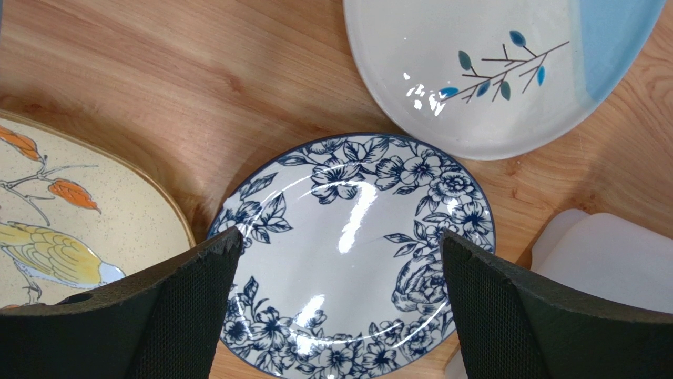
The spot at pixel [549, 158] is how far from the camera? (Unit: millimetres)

~267mm

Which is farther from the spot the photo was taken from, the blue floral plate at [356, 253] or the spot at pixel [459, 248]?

the blue floral plate at [356, 253]

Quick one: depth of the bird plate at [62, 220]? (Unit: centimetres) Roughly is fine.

~21cm

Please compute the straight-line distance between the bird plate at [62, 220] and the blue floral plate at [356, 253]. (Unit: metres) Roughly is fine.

~0.19m

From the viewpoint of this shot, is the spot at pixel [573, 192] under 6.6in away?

no

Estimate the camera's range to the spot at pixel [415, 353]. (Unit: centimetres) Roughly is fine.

~29cm

